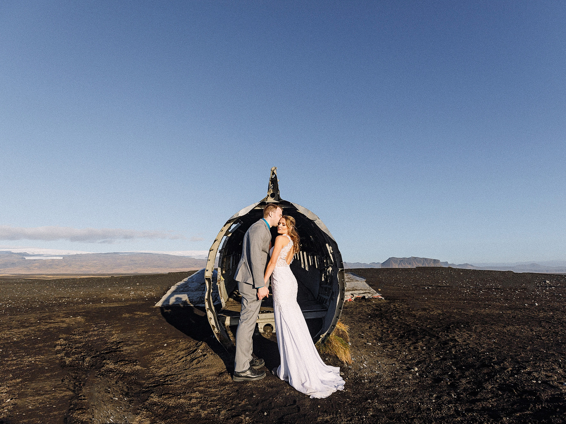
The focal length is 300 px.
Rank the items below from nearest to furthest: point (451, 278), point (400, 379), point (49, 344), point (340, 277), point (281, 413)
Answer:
point (281, 413) < point (400, 379) < point (340, 277) < point (49, 344) < point (451, 278)

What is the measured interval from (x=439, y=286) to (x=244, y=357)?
1274cm

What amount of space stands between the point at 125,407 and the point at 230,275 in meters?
6.19

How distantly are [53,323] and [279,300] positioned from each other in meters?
7.06

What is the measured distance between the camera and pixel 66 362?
16.7ft

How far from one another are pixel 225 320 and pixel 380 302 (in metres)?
5.97

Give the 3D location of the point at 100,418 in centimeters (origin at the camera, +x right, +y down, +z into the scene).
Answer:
(-194, 222, 331)

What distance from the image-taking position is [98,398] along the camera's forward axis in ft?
12.4

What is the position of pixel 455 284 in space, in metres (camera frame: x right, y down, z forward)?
(8.44, 3.60, 14.51)

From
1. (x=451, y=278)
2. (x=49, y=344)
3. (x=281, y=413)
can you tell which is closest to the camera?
(x=281, y=413)

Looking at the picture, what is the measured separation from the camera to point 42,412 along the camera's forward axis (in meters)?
3.36

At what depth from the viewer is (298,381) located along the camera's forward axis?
401 centimetres

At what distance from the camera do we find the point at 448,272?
1963 cm

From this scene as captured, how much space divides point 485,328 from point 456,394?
151 inches

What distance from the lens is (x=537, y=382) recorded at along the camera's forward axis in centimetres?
398

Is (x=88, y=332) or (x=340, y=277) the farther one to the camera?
(x=88, y=332)

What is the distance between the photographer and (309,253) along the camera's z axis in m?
9.64

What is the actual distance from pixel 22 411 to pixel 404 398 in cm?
437

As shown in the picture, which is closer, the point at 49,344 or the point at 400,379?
the point at 400,379

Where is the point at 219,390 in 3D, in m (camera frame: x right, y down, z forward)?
(-0.84, 2.40, 4.08)

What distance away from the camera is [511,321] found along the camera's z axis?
7.32 metres

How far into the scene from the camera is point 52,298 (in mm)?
12195
